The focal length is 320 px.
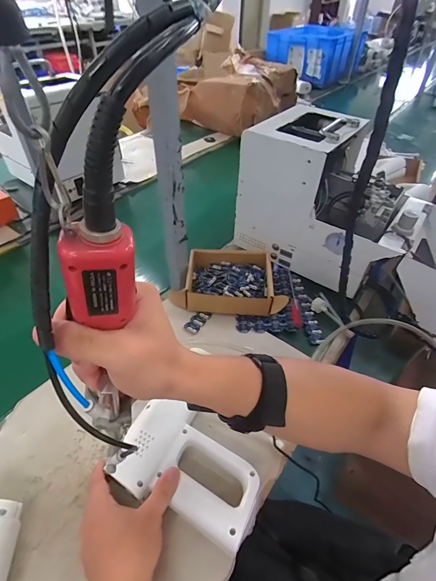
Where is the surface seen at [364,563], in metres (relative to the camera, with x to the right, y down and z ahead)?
(0.203, 0.380, 0.450)

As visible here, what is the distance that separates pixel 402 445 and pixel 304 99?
1.921m

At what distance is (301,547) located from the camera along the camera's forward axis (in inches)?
19.18

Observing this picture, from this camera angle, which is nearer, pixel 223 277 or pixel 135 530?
pixel 135 530

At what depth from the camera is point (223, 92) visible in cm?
118.4

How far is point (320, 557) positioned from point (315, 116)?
0.793 metres

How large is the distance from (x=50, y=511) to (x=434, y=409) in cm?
45.0

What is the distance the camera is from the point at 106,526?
33.5cm

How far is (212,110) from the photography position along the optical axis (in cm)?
128.6

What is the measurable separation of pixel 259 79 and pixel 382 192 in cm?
87.8

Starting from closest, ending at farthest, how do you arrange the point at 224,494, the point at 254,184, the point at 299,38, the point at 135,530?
the point at 135,530
the point at 224,494
the point at 254,184
the point at 299,38

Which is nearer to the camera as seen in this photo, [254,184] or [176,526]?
[176,526]

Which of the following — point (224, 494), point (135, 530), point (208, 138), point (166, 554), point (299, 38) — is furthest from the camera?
point (299, 38)

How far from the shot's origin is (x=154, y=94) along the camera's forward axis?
42.6cm

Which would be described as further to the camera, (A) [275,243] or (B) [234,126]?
(B) [234,126]

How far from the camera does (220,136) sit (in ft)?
4.404

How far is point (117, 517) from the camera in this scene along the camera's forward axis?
0.341 metres

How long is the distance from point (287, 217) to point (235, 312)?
0.218m

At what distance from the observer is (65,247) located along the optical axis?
0.563 feet

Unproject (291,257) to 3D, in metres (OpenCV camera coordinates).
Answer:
(0.160, -0.071, 0.703)

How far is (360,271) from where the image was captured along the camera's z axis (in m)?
0.620

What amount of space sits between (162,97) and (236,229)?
362mm

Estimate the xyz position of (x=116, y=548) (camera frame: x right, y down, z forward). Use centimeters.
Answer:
(-10.0, 25.5, 32.0)
